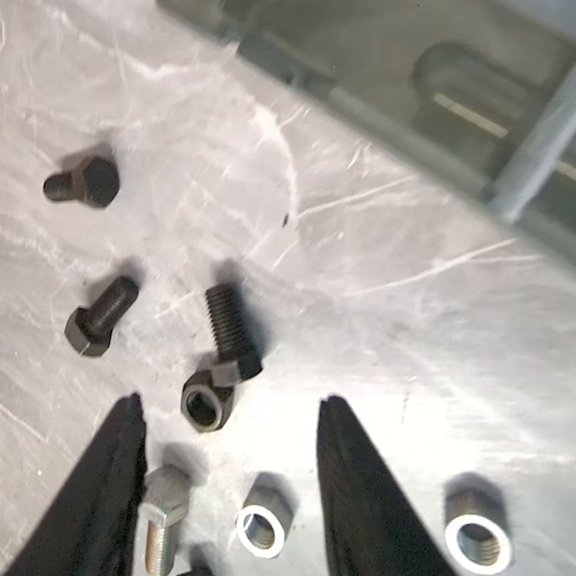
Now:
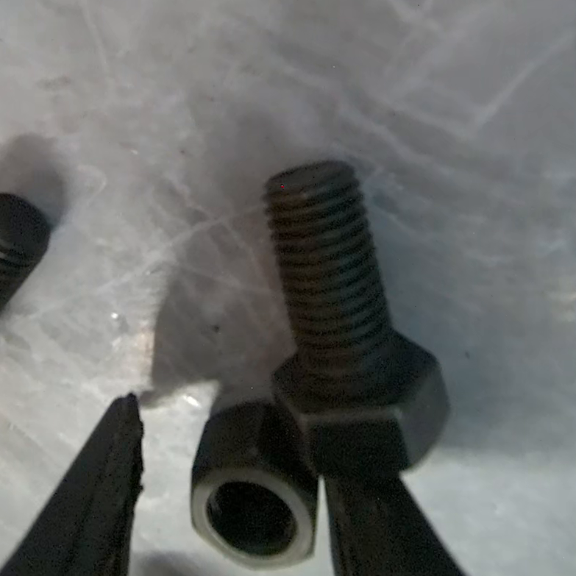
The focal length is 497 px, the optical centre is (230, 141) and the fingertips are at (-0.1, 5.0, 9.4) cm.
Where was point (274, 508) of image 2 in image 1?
[209, 404]
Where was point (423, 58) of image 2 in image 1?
[257, 243]
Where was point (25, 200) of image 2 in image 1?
[131, 279]
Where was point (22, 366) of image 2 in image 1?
[122, 348]
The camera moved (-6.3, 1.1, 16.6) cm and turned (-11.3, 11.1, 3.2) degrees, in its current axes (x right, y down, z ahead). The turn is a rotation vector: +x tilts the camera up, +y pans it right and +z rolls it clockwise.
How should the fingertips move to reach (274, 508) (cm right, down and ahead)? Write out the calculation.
Same point in image 1: (209, 404)
Lens distortion: small, but non-square pixels can throw off triangulation
Depth by eye ≈ 9.5 cm
Right of the camera ≈ 0.8 cm
Down from the camera ≈ 6.6 cm
From the fingertips = (right, down, depth) − fingertips = (0.8, 6.6, 9.5) − (-0.1, 5.0, 9.4) = (0.9, 1.6, 0.1) cm
Would the fingertips close on that exact spot? maybe
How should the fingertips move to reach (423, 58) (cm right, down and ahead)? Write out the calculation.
Same point in image 1: (257, 243)
Lens distortion: small
Corrected for the turn = (257, 243) rotated by (11.3, -11.1, -3.2) degrees = (163, 145)
Disparity in x = 163 − 423 = -260 px
Pixels from centre = 163 − 230 = -67 px
Depth = (focal length × move right − pixels from centre × move ahead) ÷ disparity = (497 × (-6.3) − (-67) × 16.6) ÷ (-260) = (-3131.1 − (-1112.2)) ÷ (-260) = -2018.9 ÷ (-260) = 7.8 cm
Right of the camera = (x − centre x) × depth ÷ focal length = (423 − 230) × 7.8 ÷ 497 = 3.0 cm
Down from the camera = (y − centre y) × depth ÷ focal length = (58 − 141) × 7.8 ÷ 497 = -1.3 cm
From the fingertips = (right, down, depth) − fingertips = (3.0, -1.3, 7.8) − (-0.1, 5.0, 9.4) = (3.1, -6.3, -1.6) cm
Would the fingertips close on that exact spot? no
